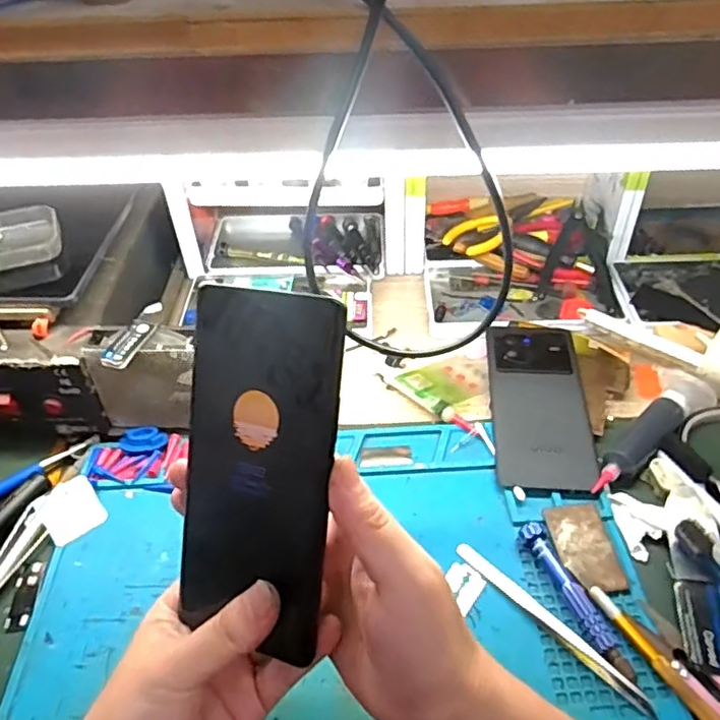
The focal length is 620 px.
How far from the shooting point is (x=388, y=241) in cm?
59.9

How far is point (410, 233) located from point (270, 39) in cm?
32.1

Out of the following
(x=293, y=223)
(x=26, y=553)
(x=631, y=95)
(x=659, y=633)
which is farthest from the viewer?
(x=293, y=223)

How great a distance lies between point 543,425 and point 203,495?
0.28 meters

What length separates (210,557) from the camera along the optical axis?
0.29 metres

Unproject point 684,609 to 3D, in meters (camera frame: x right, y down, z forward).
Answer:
(0.194, 0.149, 0.370)

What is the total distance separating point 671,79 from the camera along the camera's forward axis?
0.30 metres

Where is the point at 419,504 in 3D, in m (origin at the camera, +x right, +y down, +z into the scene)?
(0.042, 0.102, 0.436)

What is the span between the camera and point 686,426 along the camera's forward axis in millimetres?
463

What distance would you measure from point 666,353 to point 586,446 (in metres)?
0.11

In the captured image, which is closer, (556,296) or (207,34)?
(207,34)

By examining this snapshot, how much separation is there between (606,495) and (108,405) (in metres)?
0.37

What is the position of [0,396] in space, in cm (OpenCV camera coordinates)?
(-25.7, 2.6, 44.3)

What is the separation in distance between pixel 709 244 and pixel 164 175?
0.54m

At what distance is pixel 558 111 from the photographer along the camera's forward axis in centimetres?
31.3

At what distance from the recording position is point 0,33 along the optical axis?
29.2cm

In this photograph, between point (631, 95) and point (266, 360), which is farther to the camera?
point (631, 95)

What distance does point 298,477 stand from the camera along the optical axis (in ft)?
0.88

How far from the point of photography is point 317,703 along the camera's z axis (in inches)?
13.52

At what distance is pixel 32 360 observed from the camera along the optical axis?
42.6 cm

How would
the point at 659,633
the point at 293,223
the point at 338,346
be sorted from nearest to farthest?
the point at 338,346 → the point at 659,633 → the point at 293,223

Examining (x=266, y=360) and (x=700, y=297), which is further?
(x=700, y=297)

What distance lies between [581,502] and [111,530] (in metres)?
0.32
